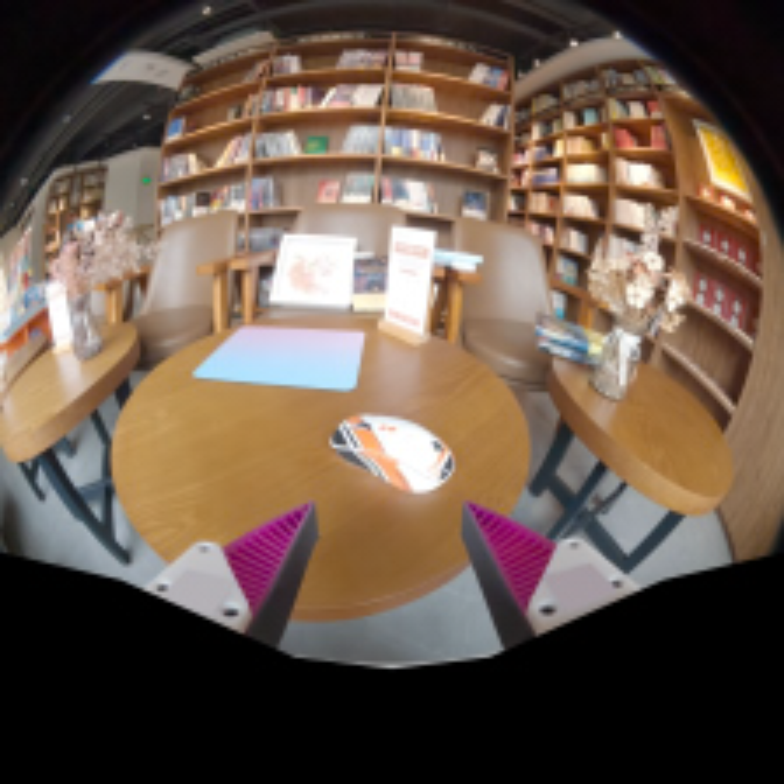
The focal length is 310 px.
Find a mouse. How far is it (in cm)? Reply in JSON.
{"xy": [393, 449], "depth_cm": 28.0}
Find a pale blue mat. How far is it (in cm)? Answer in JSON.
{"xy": [281, 358], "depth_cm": 46.9}
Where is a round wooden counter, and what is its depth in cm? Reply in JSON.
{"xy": [211, 474], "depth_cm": 25.9}
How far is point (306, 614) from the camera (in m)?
0.175
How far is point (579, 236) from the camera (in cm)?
218.3
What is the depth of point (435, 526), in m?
0.246
